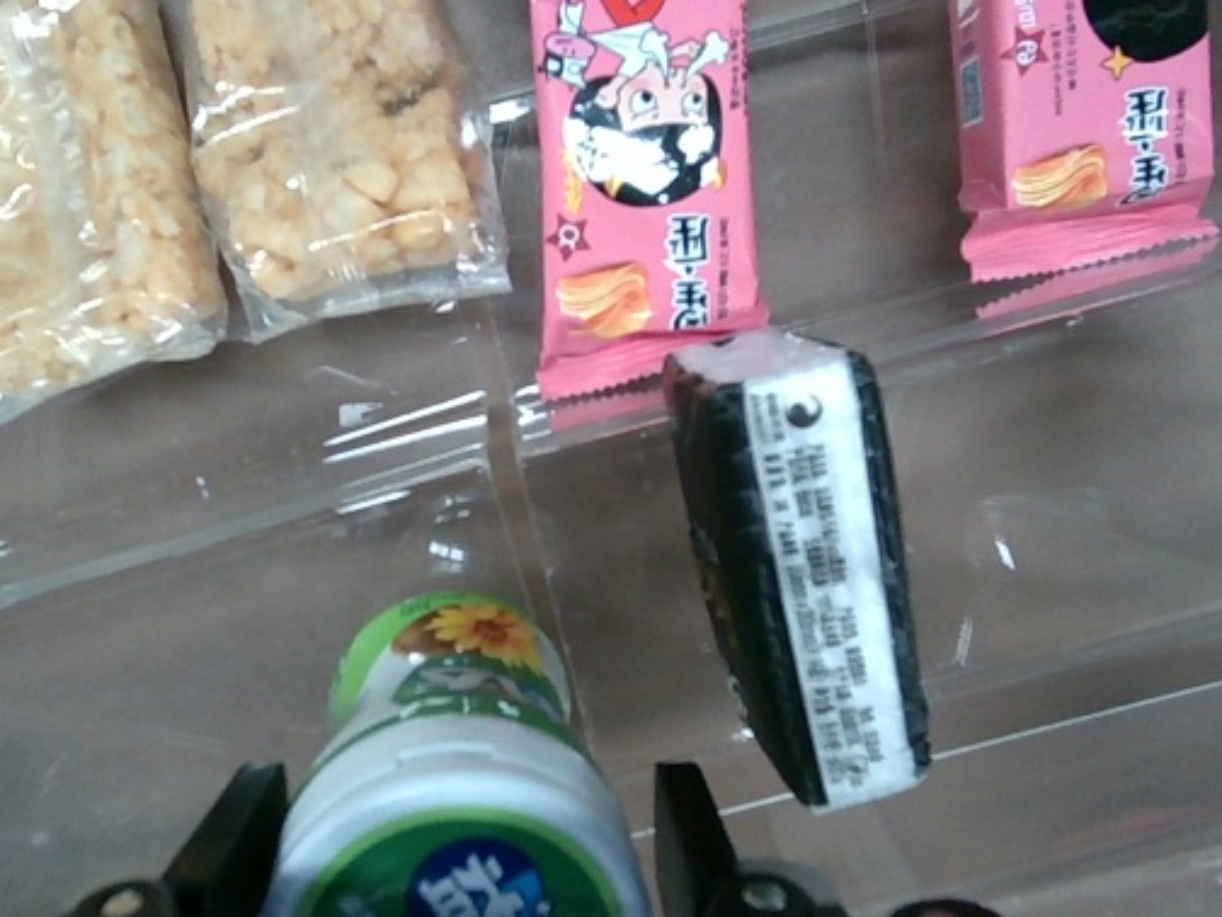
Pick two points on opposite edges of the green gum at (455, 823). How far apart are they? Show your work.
Physical span: about 4.6 cm
Endpoints: (284, 823), (624, 823)
Apparent span = 624 - 284 = 340 px
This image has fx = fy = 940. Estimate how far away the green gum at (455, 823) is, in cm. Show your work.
Depth = focal length * physical span / apparent span = 940 * 4.6 / 340 = 12.7 cm
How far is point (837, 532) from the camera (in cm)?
14.6
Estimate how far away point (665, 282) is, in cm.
21.4
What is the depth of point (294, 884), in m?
0.12
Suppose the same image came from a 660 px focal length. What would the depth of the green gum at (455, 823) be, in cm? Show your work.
Depth = focal length * physical span / apparent span = 660 * 4.6 / 340 = 8.9 cm
